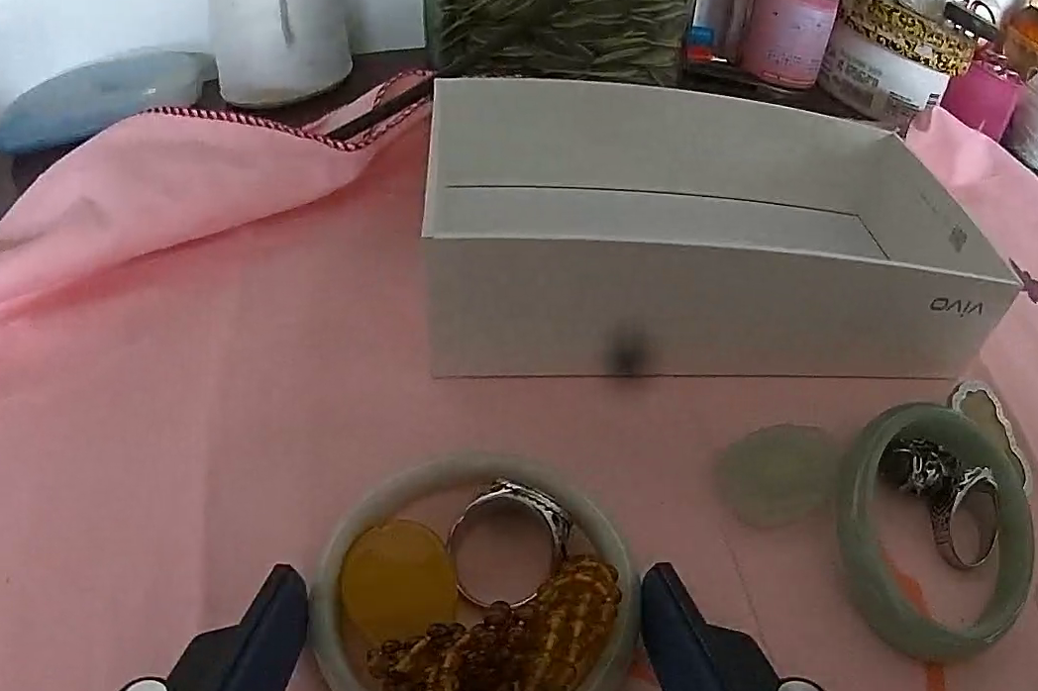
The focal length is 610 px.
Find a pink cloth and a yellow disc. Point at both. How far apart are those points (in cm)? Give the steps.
Pink cloth: at (51, 448), depth ≈ 14.8 cm
Yellow disc: at (398, 574), depth ≈ 12.0 cm
Offset across the image ≈ 11.1 cm
Depth offset = 14.8 - 12.0 = 2.8 cm
Straight-line distance = sqrt(offset across the image^2 + depth offset^2) = sqrt(11.1^2 + 2.8^2) = 11.4 cm
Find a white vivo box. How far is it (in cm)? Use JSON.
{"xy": [788, 230], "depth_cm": 20.8}
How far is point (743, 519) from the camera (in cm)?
13.7
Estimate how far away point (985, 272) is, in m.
0.14
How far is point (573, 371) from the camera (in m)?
0.16
